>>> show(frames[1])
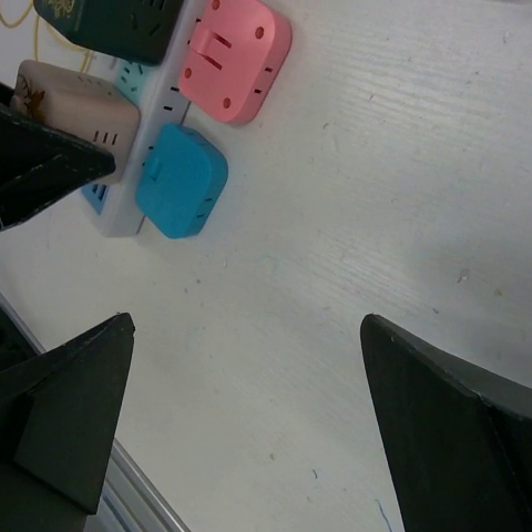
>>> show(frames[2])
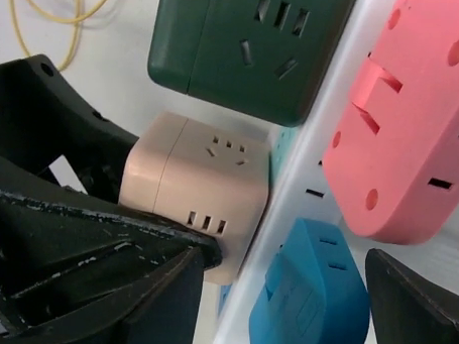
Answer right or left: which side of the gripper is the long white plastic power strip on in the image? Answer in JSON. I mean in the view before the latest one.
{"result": "left"}
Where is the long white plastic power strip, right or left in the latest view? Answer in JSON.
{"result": "right"}
